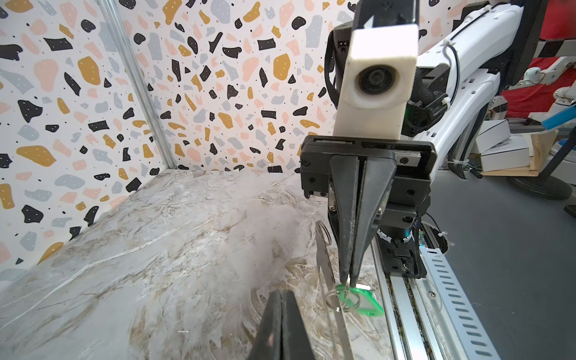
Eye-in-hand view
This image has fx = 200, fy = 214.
Of point (431, 339) and the white cardboard box seen at (506, 146), the one with the larger depth is the white cardboard box seen at (506, 146).
From point (193, 193) to the white cardboard box seen at (506, 146) it is 92.4 cm.
Taking depth into account, point (466, 152) and point (490, 25) are 41.3 cm apart.
The distance from point (431, 339) to point (295, 152) is 58.0 cm.
The range from the camera to point (490, 25) is 29.3 cm.
